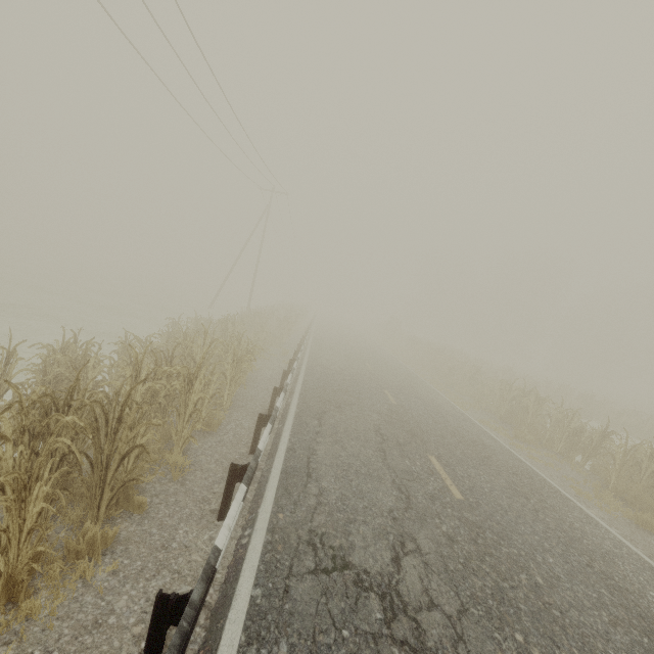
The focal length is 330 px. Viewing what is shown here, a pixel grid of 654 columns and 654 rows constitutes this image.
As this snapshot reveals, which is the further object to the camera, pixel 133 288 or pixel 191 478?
pixel 133 288

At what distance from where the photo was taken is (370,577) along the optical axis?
13.3ft

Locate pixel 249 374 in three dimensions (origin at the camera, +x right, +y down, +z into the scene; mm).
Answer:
(-2898, 1785, 12281)

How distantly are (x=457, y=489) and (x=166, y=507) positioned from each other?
17.9 feet

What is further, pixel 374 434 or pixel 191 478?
pixel 374 434

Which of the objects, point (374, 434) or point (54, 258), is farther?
point (54, 258)

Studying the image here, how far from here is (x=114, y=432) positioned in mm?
3965

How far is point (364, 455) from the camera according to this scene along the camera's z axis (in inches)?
290

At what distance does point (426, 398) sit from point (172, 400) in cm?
1135

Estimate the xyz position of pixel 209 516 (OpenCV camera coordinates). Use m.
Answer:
(-1.68, 2.72, 4.69)

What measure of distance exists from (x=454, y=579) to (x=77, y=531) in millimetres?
4738

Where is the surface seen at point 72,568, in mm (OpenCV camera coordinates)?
(-2715, 2574, 3482)

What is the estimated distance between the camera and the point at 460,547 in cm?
499

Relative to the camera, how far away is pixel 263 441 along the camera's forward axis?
17.5 ft

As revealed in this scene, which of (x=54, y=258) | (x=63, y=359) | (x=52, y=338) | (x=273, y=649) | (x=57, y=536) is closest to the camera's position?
(x=273, y=649)

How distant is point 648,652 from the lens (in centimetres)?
395

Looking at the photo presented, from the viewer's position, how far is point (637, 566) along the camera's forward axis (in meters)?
5.82

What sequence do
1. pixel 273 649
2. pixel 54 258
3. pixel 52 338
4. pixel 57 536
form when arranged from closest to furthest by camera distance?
pixel 273 649
pixel 57 536
pixel 52 338
pixel 54 258

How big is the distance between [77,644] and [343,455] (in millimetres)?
4997

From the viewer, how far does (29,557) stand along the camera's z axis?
118 inches
